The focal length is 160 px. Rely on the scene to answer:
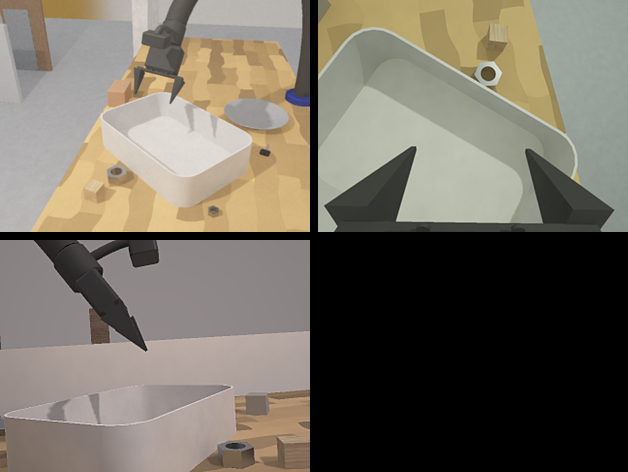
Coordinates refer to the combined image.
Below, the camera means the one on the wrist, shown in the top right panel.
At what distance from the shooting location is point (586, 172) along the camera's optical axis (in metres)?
1.19

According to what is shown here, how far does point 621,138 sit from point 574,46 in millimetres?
792

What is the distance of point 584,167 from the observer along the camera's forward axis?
1.19 metres

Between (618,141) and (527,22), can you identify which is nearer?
(527,22)

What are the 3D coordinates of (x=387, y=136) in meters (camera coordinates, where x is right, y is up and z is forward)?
(-0.129, -0.031, 0.249)

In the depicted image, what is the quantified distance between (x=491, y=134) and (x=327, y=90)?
8.77 inches

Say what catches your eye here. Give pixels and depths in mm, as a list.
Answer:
- block [496, 37]: 258 mm
- nut [490, 69]: 271 mm
- bin [447, 128]: 260 mm

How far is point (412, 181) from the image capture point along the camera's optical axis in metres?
0.24

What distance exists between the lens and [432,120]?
0.26 metres

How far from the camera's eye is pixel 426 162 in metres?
0.25

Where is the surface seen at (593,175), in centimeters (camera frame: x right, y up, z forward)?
(87.0, -43.3, 119.1)

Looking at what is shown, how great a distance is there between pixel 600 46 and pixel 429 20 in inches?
61.82

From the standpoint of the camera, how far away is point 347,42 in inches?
7.42

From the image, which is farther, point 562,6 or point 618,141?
point 562,6

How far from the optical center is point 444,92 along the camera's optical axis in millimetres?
266

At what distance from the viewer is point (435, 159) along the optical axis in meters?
0.25

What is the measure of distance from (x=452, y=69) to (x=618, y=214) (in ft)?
5.34

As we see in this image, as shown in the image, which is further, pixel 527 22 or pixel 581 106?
pixel 581 106
